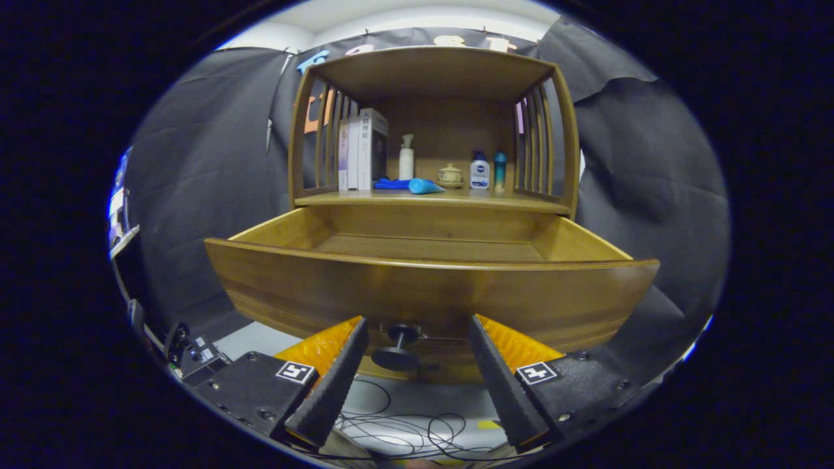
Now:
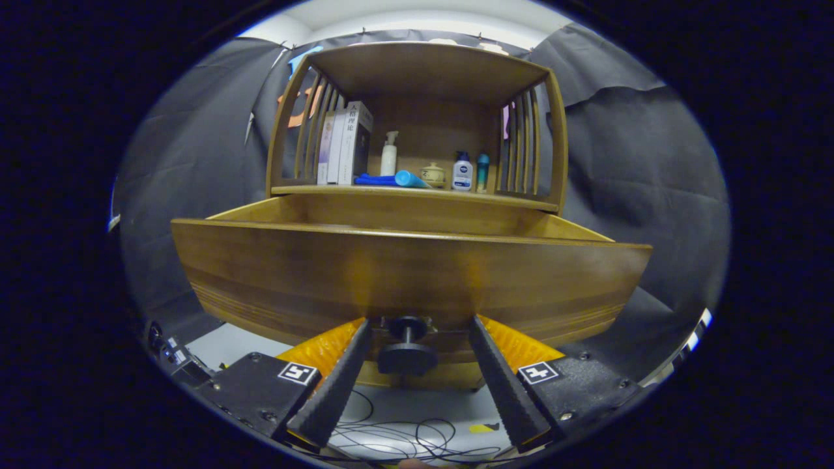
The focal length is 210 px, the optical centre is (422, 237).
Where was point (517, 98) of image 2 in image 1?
[527, 94]
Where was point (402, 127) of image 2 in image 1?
[418, 129]
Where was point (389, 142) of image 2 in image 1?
[406, 145]
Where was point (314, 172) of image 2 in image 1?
[335, 179]
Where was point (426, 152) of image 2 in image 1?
[443, 152]
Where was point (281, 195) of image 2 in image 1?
[305, 206]
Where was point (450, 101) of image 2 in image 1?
[462, 100]
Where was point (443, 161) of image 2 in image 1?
[460, 161]
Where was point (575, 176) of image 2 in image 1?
[595, 170]
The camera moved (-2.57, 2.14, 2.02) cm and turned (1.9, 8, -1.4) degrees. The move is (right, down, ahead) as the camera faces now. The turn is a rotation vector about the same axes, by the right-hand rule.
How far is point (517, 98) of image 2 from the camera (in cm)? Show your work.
Match in image 1: (527, 94)
Lens distortion: too large to triangulate
Depth ≈ 44.1 cm
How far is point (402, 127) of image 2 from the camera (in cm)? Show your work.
Match in image 1: (418, 129)
Lens distortion: too large to triangulate
Depth ≈ 59.8 cm
